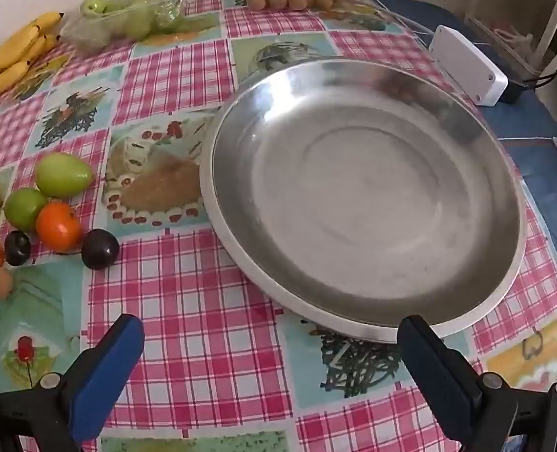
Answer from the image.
Can you tell how far the surface at (264, 81) is from the camera? A rough figure will do. Write numbers in words.
Answer: Two hundred sixteen millimetres
Which is at a greater distance from the camera, the surface at (43, 75) or the surface at (32, 339)?
Answer: The surface at (43, 75)
Looking at this photo, what's the depth of the surface at (444, 153)? A rough figure will do. Write numbers in words.
Answer: Two hundred twenty-two millimetres
how far away is the surface at (79, 365) from the camera in this shot
A rough figure will do. Write numbers in words.
Answer: Sixty-five millimetres
how far the surface at (264, 81) from the surface at (79, 365)
A rough figure will do. Write numbers in words.
Answer: Two hundred twenty-one millimetres
distance the surface at (43, 75) and the surface at (444, 153)
A rough figure will do. Write numbers in words.
Answer: Five hundred thirty-one millimetres
